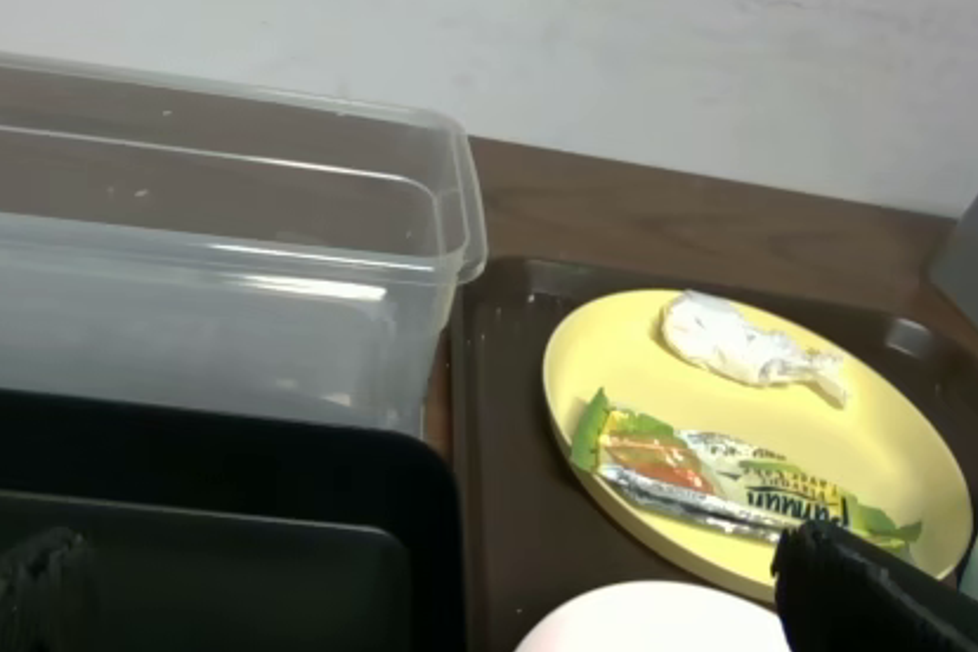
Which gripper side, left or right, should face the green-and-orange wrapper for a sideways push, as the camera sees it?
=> Right.
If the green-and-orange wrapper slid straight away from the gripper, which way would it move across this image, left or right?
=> Right.
